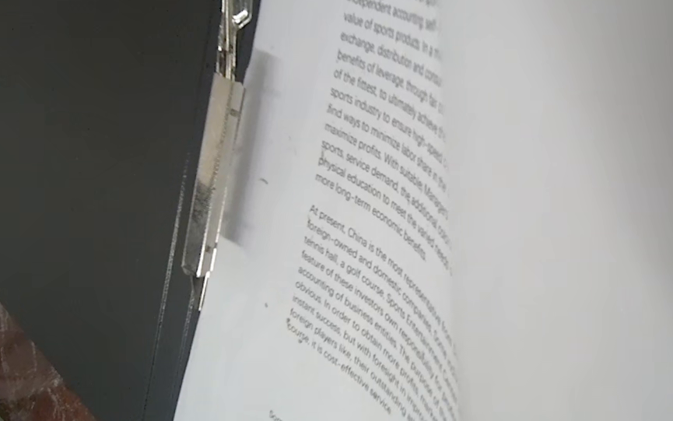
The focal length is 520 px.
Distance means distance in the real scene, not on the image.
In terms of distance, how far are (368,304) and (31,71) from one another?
0.262m

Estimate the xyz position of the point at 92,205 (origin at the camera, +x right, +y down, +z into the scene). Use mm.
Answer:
(-119, -2, 314)

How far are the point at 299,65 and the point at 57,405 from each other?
0.282 metres

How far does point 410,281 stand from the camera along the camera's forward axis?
0.168 meters

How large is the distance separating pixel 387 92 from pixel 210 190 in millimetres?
80

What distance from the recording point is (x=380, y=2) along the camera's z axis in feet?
0.557

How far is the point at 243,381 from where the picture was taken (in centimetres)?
23.3

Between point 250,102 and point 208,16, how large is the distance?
4.3 centimetres

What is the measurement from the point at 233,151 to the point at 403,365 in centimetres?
10.5

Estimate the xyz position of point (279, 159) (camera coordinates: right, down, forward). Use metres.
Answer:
(-0.018, -0.017, 0.206)

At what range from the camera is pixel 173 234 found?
264mm

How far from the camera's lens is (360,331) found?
0.606 feet

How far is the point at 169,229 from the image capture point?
26.6cm

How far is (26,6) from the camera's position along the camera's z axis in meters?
0.347

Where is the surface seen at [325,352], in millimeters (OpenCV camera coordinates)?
(-2, 49, 198)

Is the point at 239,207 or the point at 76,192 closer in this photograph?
the point at 239,207

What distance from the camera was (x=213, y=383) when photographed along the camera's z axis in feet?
0.814

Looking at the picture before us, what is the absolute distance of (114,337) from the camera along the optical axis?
0.309 m

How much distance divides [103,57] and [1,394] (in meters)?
0.264
